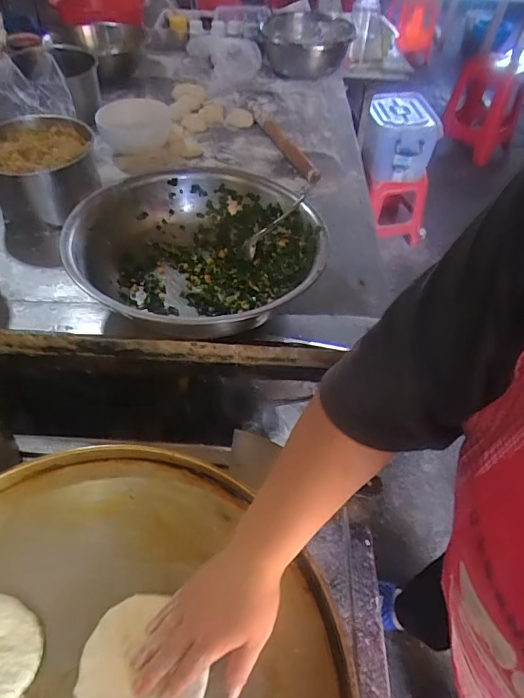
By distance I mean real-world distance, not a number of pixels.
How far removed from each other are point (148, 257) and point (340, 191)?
43.7cm

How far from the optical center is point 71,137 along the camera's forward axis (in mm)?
901

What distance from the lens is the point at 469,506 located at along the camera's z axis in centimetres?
32.7

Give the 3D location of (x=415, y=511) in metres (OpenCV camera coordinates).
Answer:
(0.410, 0.435, 1.251)

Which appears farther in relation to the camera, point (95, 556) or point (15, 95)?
point (15, 95)

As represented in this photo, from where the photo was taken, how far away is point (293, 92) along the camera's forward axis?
1.30m

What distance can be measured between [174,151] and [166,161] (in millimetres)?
32

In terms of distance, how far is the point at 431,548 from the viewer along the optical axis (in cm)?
123.6

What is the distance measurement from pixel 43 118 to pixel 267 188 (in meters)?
0.48

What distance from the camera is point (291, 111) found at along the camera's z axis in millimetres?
1226

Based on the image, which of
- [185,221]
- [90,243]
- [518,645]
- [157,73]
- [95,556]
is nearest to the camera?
[518,645]

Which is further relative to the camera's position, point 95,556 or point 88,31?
point 88,31

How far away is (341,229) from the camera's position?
90.9 cm

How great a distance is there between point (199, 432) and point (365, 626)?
870 mm

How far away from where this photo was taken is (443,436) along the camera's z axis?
1.240 feet

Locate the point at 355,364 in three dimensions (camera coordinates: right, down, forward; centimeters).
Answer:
(7.6, 1.3, 38.1)

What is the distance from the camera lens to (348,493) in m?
0.42

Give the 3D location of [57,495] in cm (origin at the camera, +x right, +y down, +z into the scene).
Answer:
(-24.7, 17.7, 56.3)

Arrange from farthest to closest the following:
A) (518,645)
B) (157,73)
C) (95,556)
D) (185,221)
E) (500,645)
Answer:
1. (157,73)
2. (185,221)
3. (95,556)
4. (500,645)
5. (518,645)

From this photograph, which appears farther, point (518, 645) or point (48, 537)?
point (48, 537)

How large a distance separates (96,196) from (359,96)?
3.755 ft

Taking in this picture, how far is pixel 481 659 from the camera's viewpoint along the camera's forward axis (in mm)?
378

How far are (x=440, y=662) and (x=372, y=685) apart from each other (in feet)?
2.41
